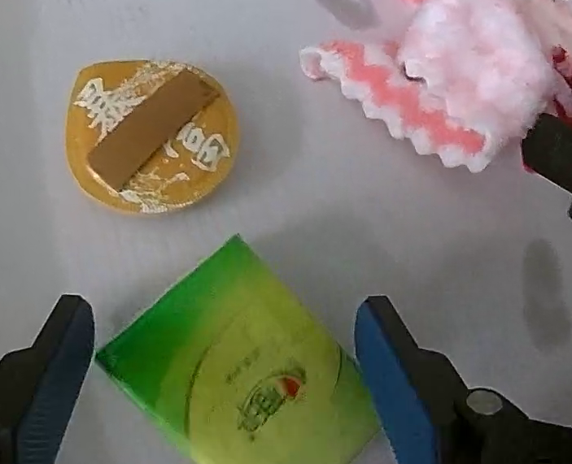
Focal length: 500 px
Question: Which would the camera see as farther away: the point at (395,72) or the point at (9,210)?
Answer: The point at (395,72).

Question: What's the camera's distance to the point at (214,401)? Report lengths in inches.
Answer: Approx. 4.3 inches.

Question: Which has the larger distance to the camera, the point at (338,93) or the point at (338,409)?
Answer: The point at (338,93).

Question: Please compute the straight-line distance between the point at (214,401) and the point at (338,409). Report lengths in inches.
Answer: Approx. 1.2 inches.

Question: Between the point at (289,35) and the point at (395,72), what's the distance? Report lengths in inches.
Answer: Approx. 1.8 inches.

Question: Where along the depth axis is the point at (425,323), counting from the camera? Report lengths in inches.
Answer: Approx. 6.5 inches.

